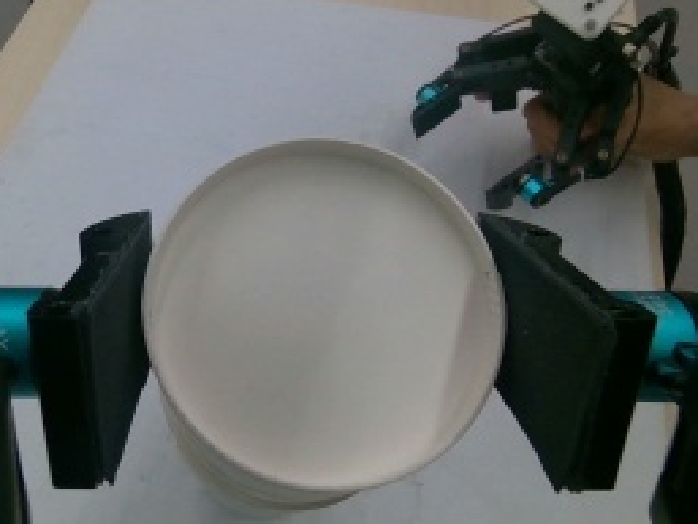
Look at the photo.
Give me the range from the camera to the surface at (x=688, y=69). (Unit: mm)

About 1391 mm.

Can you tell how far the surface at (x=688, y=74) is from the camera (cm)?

About 138.2 cm.

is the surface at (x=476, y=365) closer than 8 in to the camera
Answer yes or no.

Yes.

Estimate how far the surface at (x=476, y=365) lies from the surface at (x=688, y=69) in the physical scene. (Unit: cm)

About 155.0 cm.

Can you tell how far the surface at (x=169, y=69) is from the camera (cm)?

About 50.8 cm.

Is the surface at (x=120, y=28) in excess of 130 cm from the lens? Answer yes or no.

No.

